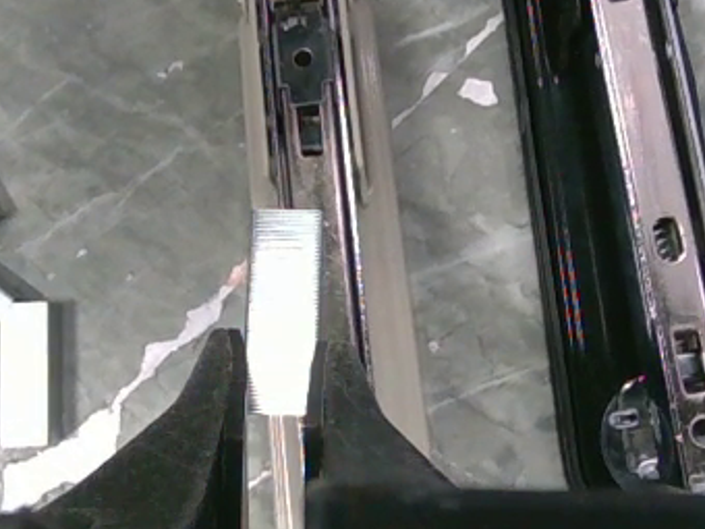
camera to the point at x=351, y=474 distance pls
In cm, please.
9.0
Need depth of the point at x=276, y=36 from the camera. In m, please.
0.189
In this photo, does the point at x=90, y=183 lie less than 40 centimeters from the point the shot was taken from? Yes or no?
Yes
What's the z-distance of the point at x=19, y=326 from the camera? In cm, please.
20.6
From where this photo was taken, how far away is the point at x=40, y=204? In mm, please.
217
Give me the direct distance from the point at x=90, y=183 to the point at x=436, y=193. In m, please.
0.083
